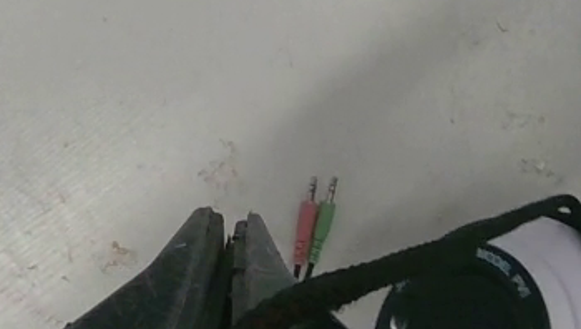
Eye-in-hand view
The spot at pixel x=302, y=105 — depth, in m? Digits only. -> 0.403
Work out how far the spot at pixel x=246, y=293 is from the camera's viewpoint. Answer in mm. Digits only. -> 100
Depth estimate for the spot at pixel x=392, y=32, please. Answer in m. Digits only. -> 0.418
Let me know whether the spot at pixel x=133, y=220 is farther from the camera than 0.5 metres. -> no
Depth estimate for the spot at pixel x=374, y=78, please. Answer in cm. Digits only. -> 41.3
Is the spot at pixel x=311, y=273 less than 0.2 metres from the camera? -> no
